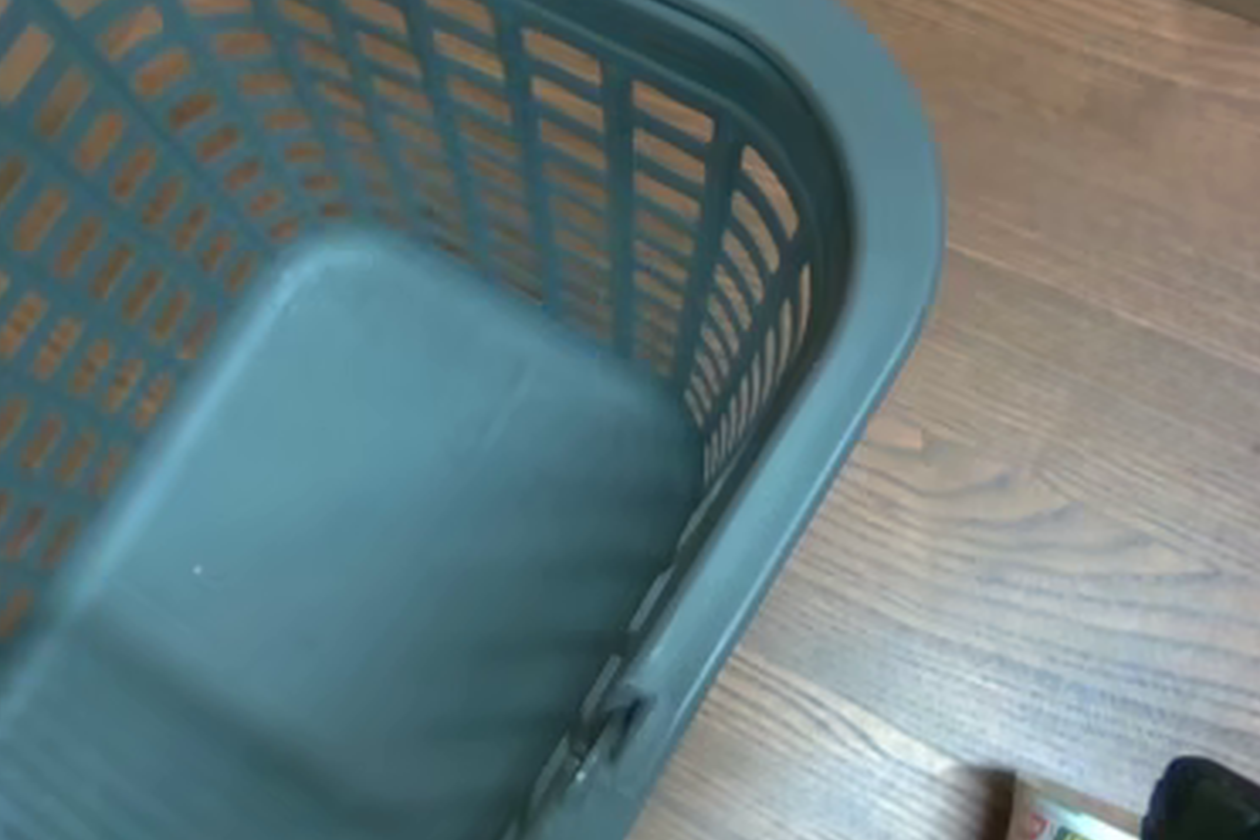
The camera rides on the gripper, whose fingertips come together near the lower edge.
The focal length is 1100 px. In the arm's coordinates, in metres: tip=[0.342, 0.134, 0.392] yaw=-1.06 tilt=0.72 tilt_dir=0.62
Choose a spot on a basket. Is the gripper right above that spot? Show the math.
Basket: pixel (177, 110)
Where the gripper would land: (601, 765)
Error right in the image ~ -0.165 m
Error up in the image ~ 0.228 m
Image right, in the arm's axes = (cos(yaw), sin(yaw)) = (cos(-1.06), sin(-1.06)) = (0.489, -0.872)
Image up, in the arm's axes = (-sin(yaw), cos(yaw)) = (0.872, 0.489)
Move = error right * image right + error up * image up = -0.165 * (0.489, -0.872) + 0.228 * (0.872, 0.489) = (0.118, 0.255) m
Goal = tip + move = (0.342, 0.134) + (0.118, 0.255) = (0.460, 0.389) m
Distance to move = sqrt(0.118**2 + 0.255**2) = 0.281 m
Lined up (within 0.02 m)? 0.281 >= 0.02, so no
